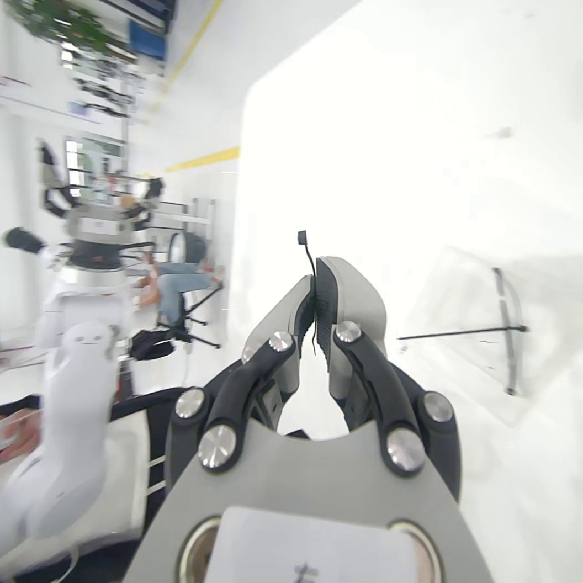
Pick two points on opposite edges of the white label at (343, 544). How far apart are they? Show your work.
Actual size ≈ 3.4 cm
Edge pixels: (215, 544), (413, 544)
Size in pixels = 413 - 215 = 198 px
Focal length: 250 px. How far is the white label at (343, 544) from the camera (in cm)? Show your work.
Depth = focal length · actual size / size in pixels = 250 · 3.4 / 198 = 4.3 cm
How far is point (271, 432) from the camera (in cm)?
6.2
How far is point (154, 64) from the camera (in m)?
4.260
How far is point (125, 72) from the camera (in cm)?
463.9
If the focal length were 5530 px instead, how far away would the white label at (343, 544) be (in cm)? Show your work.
Depth = focal length · actual size / size in pixels = 5530 · 3.4 / 198 = 95.0 cm
